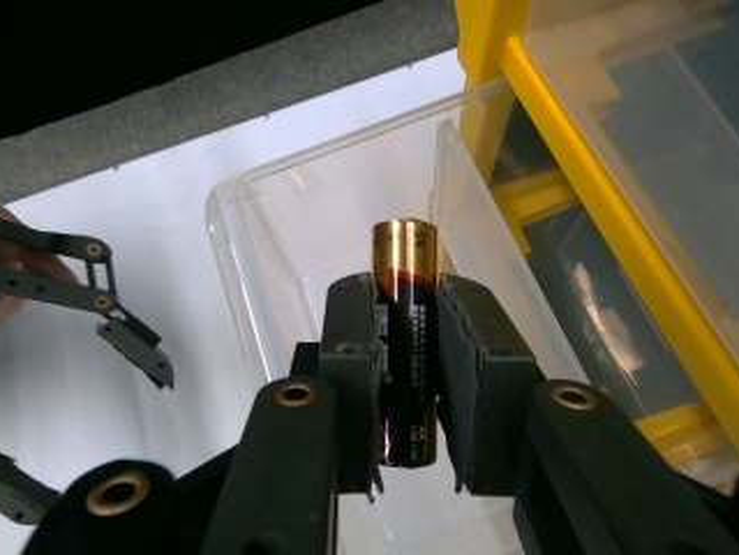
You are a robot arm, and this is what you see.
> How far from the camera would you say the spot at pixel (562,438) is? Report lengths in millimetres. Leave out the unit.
62
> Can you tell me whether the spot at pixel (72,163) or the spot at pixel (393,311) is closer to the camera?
spot at pixel (393,311)
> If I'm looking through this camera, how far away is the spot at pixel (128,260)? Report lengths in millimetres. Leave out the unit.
357
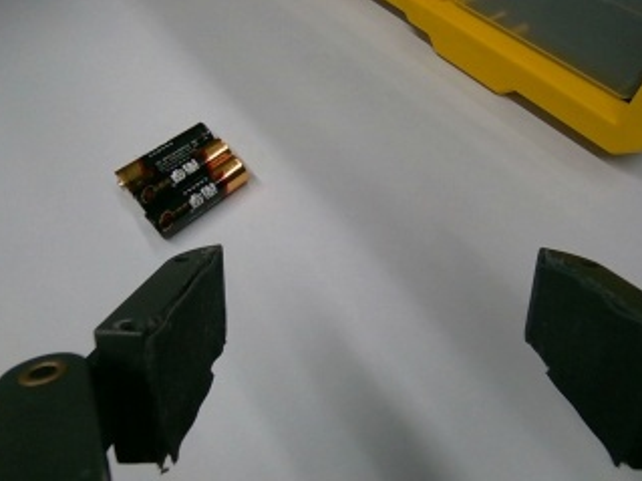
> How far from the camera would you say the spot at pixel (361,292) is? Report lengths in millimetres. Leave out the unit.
179
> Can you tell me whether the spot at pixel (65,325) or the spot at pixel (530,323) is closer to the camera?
spot at pixel (530,323)
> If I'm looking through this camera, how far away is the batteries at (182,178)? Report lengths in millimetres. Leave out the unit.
205
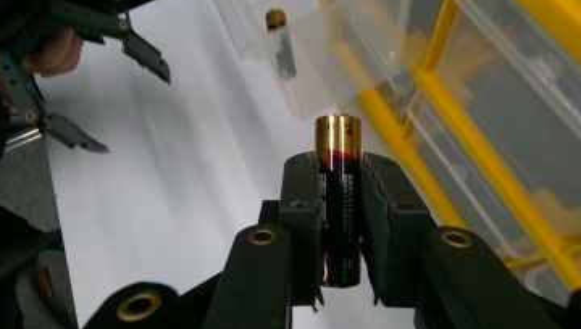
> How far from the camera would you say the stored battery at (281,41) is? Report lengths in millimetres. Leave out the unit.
150
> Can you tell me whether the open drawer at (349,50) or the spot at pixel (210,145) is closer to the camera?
open drawer at (349,50)
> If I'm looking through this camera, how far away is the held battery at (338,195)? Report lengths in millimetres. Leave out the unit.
98
